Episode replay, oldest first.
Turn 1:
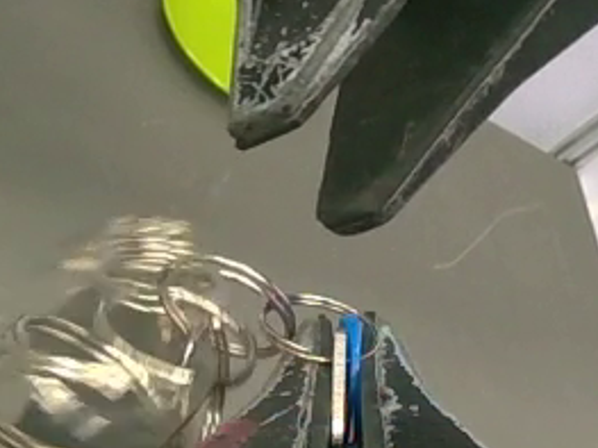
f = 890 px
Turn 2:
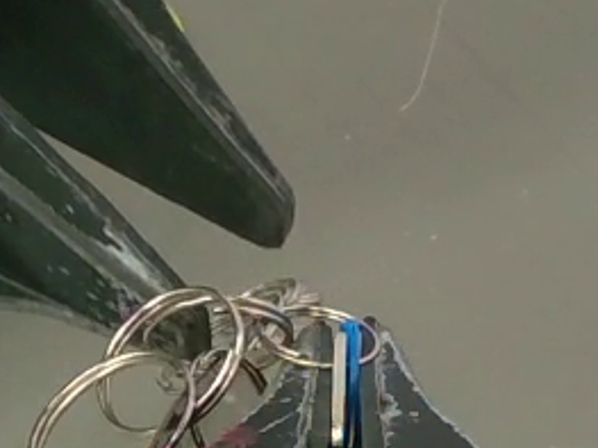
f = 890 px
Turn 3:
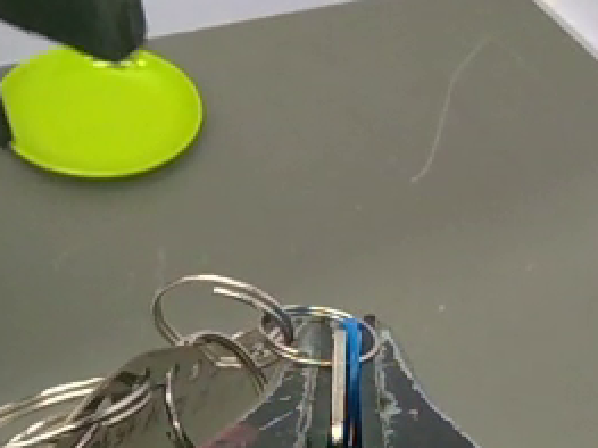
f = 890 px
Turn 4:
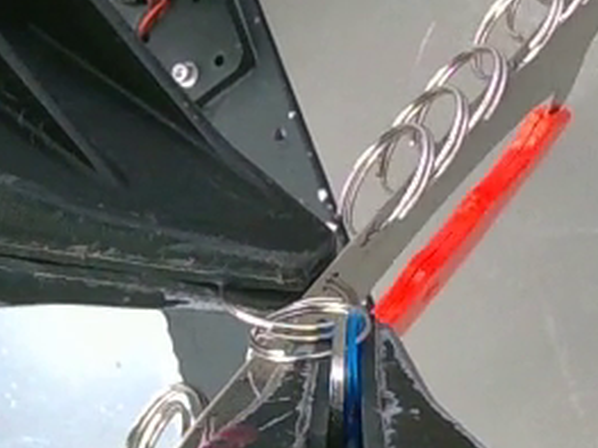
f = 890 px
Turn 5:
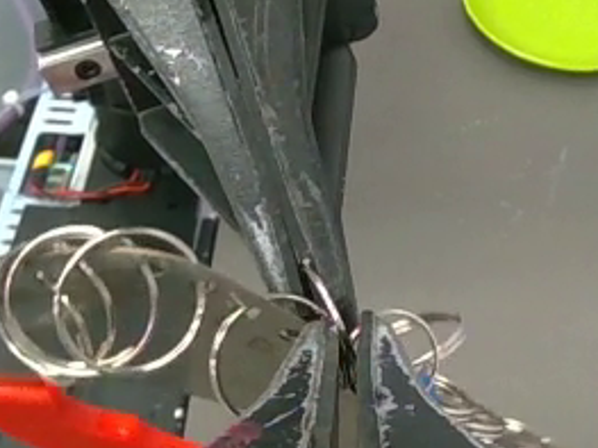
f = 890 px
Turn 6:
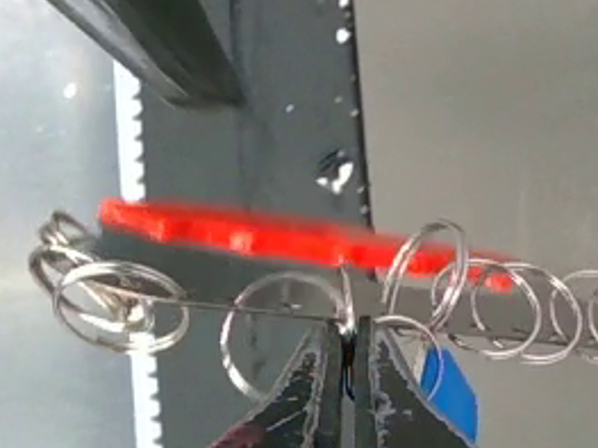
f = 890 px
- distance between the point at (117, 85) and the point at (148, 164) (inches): 1.8
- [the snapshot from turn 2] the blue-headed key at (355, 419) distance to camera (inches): 4.2
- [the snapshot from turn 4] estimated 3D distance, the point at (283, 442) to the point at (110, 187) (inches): 2.4
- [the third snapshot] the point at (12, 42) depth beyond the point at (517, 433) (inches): 7.5
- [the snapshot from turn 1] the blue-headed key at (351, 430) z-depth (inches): 4.1
